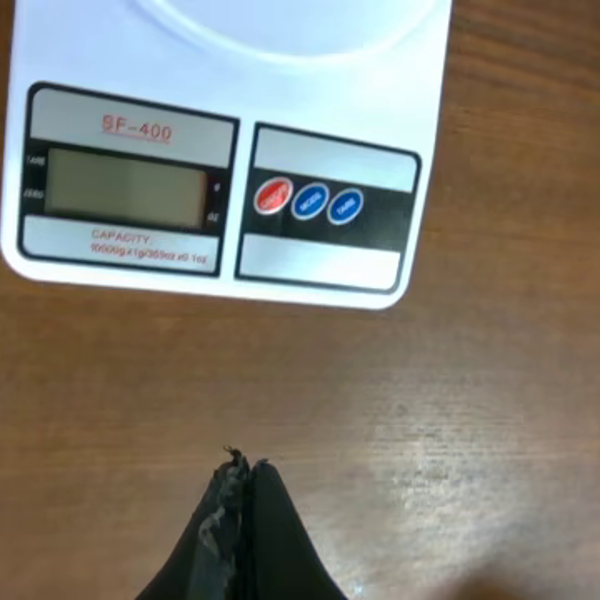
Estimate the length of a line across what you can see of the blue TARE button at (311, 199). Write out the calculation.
Actual size ≈ 1.6 cm
Edge pixels: (295, 216), (325, 186)
Size in pixels = √((325 - 295)² + (216 - 186)²) = 42 px
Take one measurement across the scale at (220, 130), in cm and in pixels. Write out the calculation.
Actual size ≈ 15.1 cm
Edge pixels: (8, 124), (432, 156)
Size in pixels = √((432 - 8)² + (156 - 124)²) = 425 px
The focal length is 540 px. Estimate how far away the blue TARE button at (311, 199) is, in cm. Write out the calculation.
Distance from the camera = focal length × actual size / size in pixels = 540 × 1.6 / 42 = 20.6 cm
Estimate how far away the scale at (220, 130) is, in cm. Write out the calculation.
Distance from the camera = focal length × actual size / size in pixels = 540 × 15.1 / 425 = 19.2 cm
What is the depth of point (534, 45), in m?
0.247
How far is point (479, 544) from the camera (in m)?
0.261
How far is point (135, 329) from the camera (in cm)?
20.4
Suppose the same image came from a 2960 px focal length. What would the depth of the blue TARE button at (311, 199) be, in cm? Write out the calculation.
Distance from the camera = focal length × actual size / size in pixels = 2960 × 1.6 / 42 = 112.8 cm
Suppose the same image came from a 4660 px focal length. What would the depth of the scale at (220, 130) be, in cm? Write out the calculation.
Distance from the camera = focal length × actual size / size in pixels = 4660 × 15.1 / 425 = 165.6 cm
